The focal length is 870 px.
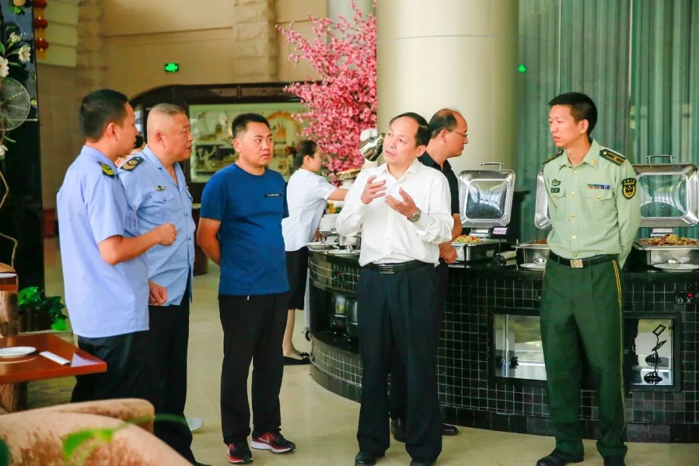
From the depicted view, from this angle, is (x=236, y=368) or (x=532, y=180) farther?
(x=532, y=180)

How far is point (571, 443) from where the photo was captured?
3.89m

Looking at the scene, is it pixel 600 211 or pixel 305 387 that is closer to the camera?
pixel 600 211

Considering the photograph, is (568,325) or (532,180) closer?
(568,325)

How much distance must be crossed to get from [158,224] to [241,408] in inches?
40.8

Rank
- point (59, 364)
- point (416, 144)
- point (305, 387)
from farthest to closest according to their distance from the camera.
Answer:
point (305, 387) → point (416, 144) → point (59, 364)

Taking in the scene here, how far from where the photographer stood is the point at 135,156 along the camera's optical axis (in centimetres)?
345

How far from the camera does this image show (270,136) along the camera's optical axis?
3857 mm

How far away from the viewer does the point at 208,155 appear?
1328cm

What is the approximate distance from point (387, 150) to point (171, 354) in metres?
1.24

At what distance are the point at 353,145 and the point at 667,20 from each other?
2.78 metres

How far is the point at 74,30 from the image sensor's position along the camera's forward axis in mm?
16422

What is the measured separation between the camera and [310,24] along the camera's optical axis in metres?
14.6

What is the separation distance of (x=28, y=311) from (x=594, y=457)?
3722 mm

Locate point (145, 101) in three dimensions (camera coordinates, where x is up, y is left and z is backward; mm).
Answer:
(2019, 3130, -13273)

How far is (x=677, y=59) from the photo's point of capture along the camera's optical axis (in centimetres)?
669

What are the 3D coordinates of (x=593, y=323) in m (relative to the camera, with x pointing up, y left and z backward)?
(-0.40, -1.06, -3.77)

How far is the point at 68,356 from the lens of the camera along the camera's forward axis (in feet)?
8.64

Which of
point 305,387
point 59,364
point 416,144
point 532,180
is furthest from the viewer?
point 532,180

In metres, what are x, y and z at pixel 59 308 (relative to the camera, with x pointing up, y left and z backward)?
(-0.51, 1.97, -5.87)

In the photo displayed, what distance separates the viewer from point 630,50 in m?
6.83

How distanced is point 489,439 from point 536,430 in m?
0.25

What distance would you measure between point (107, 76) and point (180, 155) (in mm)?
14397
